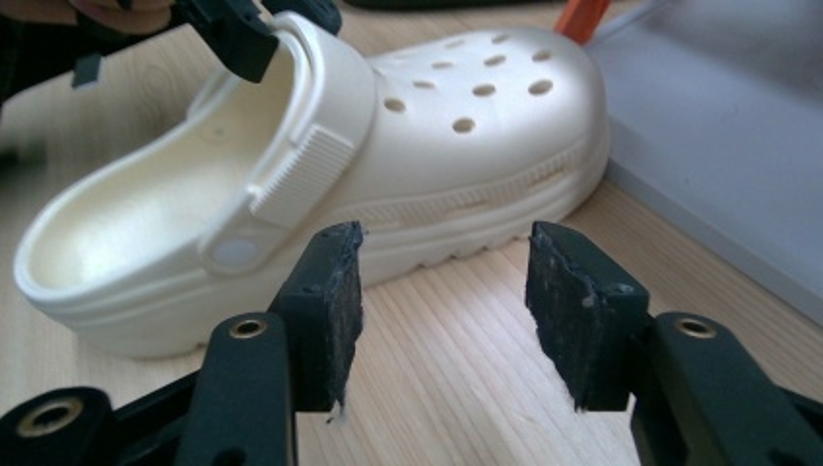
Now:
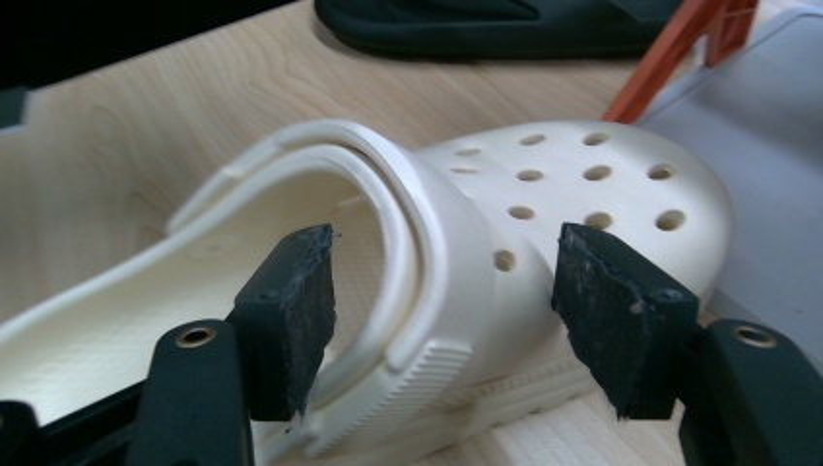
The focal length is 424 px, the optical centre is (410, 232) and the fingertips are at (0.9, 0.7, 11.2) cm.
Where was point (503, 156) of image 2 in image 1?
[427, 56]
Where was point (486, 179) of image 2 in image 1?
[408, 69]
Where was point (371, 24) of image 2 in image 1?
out of view
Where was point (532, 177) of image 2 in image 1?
[443, 65]
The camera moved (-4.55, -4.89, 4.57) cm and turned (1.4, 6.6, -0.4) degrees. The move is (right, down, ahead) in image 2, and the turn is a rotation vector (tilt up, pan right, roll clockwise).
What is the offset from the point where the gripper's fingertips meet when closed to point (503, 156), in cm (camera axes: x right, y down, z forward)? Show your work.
Same point in image 1: (427, 56)
Lens distortion: small
With the camera's turn undone = (427, 56) rotated by (-1.4, -6.6, 0.4) degrees = (379, 68)
Parallax in x = 379 - 503 = -124 px
Pixels from centre = 379 - 410 = -31 px
Depth = (focal length * move right - pixels from centre * move ahead) / parallax = (424 * (-4.55) - (-31) * 4.57) / (-124) = (-1929.2 - (-141.67)) / (-124) = -1787.53 / (-124) = 14.4 cm
Right of the camera = (x - centre x) * depth / focal length = (503 - 410) * 14.4 / 424 = 3.2 cm
Down from the camera = (y - centre y) * depth / focal length = (156 - 232) * 14.4 / 424 = -2.6 cm
From the fingertips = (right, down, depth) - fingertips = (3.2, -2.6, 14.4) - (0.9, 0.7, 11.2) = (2.3, -3.3, 3.2) cm
Between the fingers? no
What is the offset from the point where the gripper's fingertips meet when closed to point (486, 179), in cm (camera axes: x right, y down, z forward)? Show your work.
Same point in image 1: (408, 69)
Lens distortion: small
With the camera's turn undone = (408, 69) rotated by (-1.4, -6.6, 0.4) degrees = (360, 80)
Parallax in x = 360 - 486 = -126 px
Pixels from centre = 360 - 410 = -50 px
Depth = (focal length * move right - pixels from centre * move ahead) / parallax = (424 * (-4.55) - (-50) * 4.57) / (-126) = (-1929.2 - (-228.5)) / (-126) = -1700.7 / (-126) = 13.5 cm
Right of the camera = (x - centre x) * depth / focal length = (486 - 410) * 13.5 / 424 = 2.4 cm
Down from the camera = (y - centre y) * depth / focal length = (179 - 232) * 13.5 / 424 = -1.7 cm
From the fingertips = (right, down, depth) - fingertips = (2.4, -1.7, 13.5) - (0.9, 0.7, 11.2) = (1.5, -2.4, 2.3) cm
Between the fingers? no
